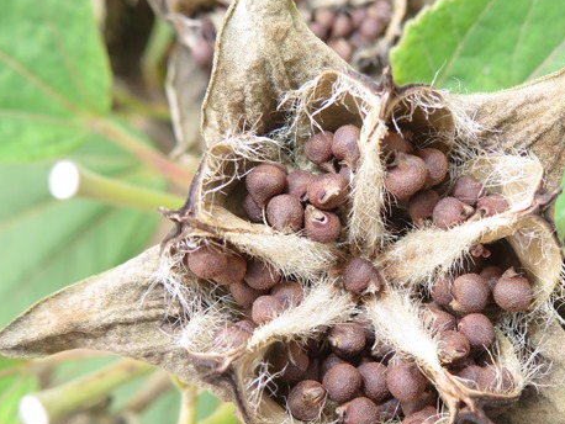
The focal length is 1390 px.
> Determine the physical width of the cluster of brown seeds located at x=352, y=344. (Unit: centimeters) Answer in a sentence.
The cluster of brown seeds located at x=352, y=344 is approximately 2.6 centimeters in width.
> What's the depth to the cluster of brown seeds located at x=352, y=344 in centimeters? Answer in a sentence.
Seen from the camera, the cluster of brown seeds located at x=352, y=344 lies at a depth of 10.9 centimeters.
